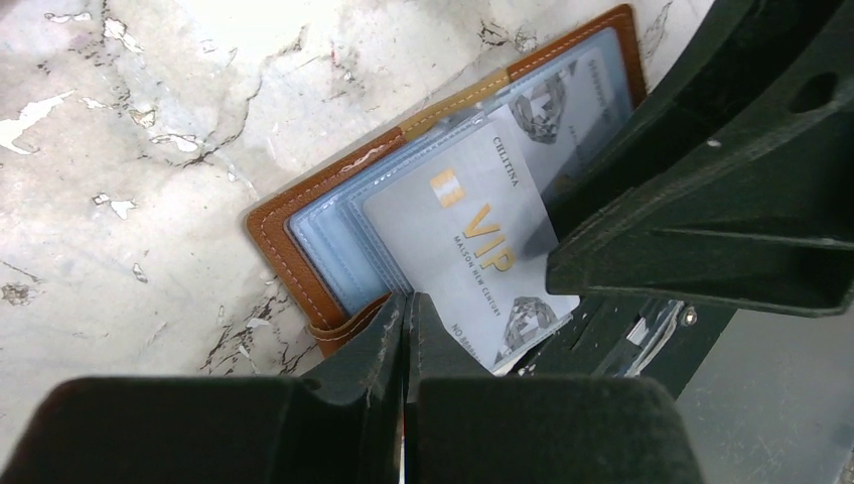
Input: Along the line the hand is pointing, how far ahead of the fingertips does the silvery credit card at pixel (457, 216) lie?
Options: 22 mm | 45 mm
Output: 22 mm
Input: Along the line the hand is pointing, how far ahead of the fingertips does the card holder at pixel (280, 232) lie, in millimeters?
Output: 8 mm.
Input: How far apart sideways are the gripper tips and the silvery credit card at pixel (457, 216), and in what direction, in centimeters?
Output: Right 1.6 cm.
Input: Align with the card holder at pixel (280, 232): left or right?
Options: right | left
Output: left
